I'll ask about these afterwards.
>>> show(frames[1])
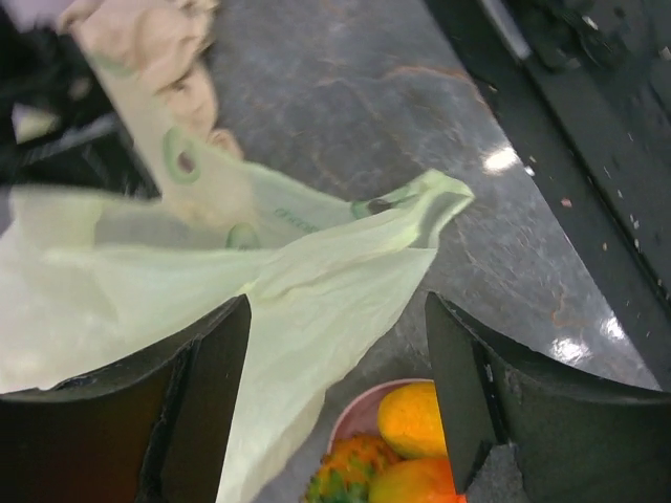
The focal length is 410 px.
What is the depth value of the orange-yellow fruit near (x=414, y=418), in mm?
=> 308
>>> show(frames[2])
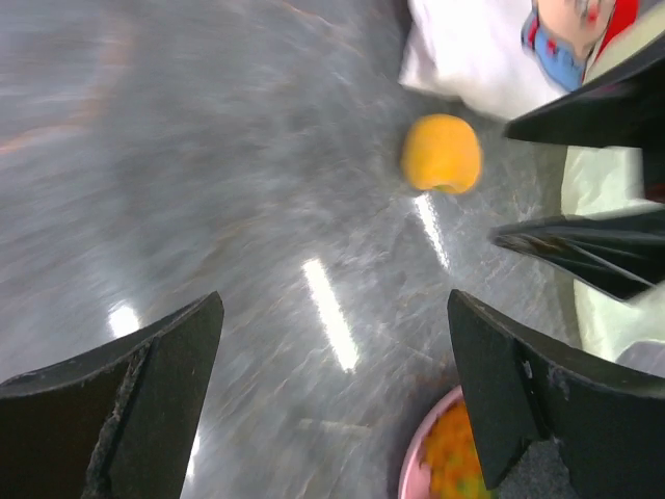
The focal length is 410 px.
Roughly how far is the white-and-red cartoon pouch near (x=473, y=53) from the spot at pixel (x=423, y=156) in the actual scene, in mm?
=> 85
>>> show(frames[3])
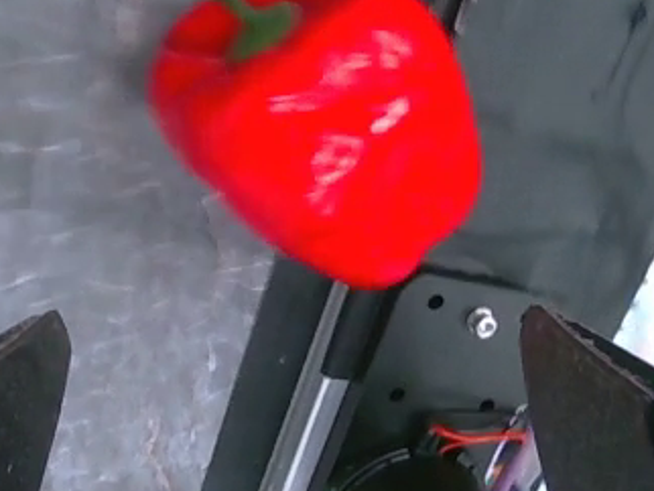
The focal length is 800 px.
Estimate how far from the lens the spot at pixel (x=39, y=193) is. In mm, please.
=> 236
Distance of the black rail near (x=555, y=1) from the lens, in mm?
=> 256
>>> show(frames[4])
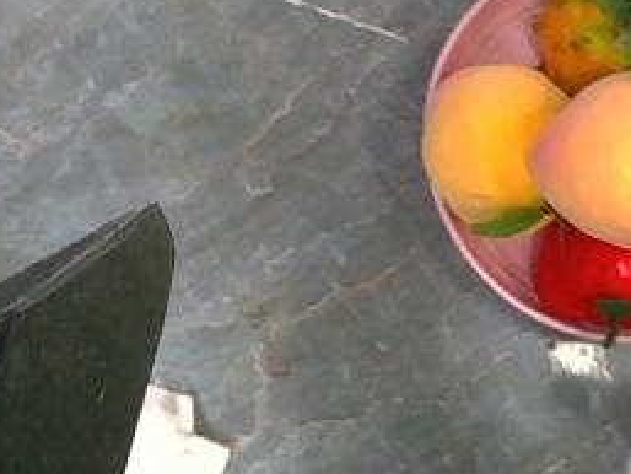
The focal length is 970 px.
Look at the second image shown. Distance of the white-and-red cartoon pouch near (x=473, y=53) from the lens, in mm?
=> 305
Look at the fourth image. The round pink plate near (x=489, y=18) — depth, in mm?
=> 479
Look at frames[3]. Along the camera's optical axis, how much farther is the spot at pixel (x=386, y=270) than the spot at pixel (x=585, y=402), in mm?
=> 98
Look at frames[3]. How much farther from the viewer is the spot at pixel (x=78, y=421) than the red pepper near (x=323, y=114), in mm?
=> 96
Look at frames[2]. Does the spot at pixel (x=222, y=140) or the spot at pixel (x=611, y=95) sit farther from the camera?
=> spot at pixel (x=222, y=140)
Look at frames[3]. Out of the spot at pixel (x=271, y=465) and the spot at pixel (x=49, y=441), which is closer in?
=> spot at pixel (x=49, y=441)
